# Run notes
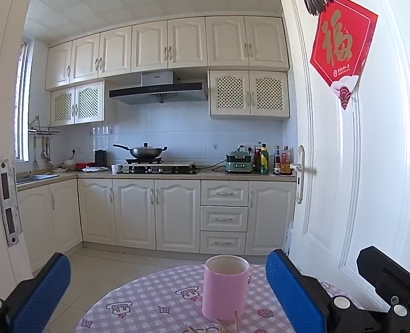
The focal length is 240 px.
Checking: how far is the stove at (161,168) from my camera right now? About 2.18 m from the camera.
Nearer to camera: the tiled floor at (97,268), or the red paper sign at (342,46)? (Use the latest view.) Going with the red paper sign.
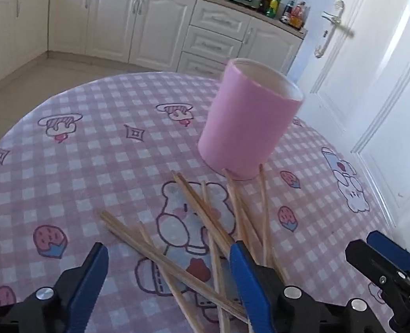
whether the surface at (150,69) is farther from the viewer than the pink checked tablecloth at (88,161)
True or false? true
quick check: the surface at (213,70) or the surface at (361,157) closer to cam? The surface at (361,157) is closer to the camera.
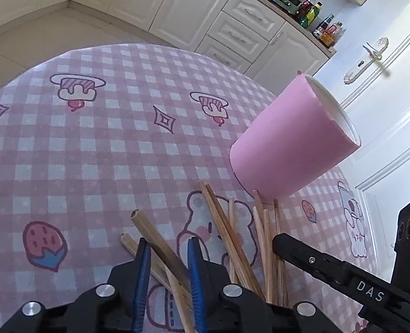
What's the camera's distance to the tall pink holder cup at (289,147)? Looks like 0.19 m.
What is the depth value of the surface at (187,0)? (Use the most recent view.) It's roughly 1.44 m from the lens.
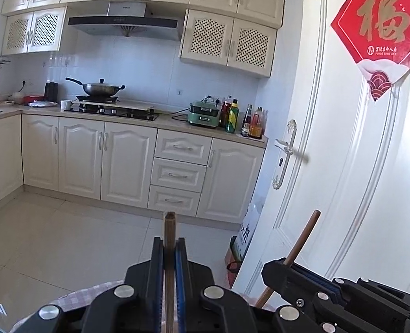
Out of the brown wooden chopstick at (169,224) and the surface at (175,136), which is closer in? The brown wooden chopstick at (169,224), I think.
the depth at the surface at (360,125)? It's 0.49 m away.
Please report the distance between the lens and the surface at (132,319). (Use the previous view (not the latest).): Maybe 0.06 m.
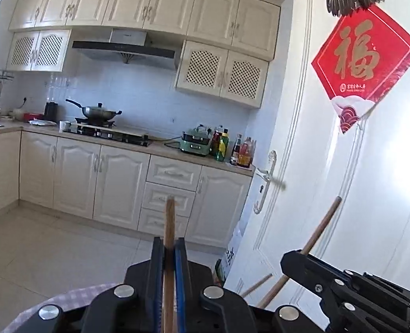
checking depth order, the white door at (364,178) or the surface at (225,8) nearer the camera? Pretty sure it's the white door at (364,178).
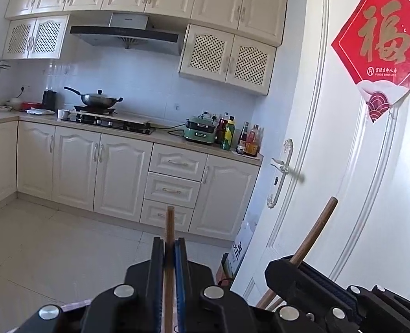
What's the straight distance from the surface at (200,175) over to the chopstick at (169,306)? Roughly 1.69 m.
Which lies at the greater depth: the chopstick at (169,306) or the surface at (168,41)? It's the surface at (168,41).
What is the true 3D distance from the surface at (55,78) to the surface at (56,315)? Somewhere around 2.61 m.
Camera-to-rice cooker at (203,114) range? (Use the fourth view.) 1.84 m, roughly.
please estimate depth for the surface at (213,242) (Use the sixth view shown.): I'd estimate 1.95 m.
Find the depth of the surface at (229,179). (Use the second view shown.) About 0.24 m from the camera.
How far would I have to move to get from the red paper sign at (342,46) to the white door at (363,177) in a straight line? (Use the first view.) About 0.39 m apart.
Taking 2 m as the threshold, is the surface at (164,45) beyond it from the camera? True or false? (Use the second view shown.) false
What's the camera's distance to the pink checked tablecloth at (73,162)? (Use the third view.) 0.15 m from the camera.
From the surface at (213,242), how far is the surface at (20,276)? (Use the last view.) Roughly 1.48 m in a straight line.
